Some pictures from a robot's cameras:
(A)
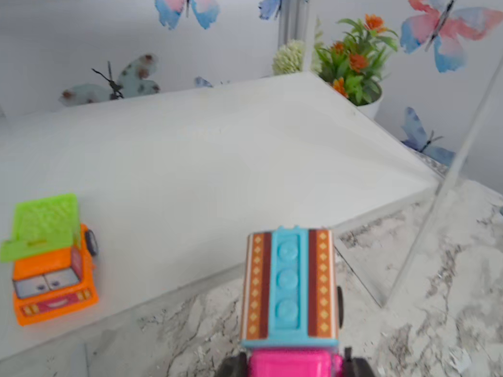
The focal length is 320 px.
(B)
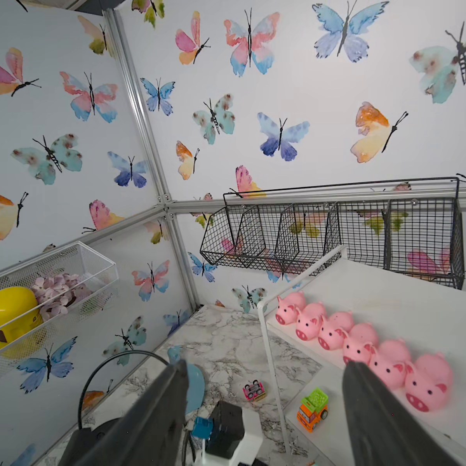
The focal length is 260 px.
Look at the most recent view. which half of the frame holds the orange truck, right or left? Right.
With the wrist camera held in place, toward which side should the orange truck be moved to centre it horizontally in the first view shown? Right.
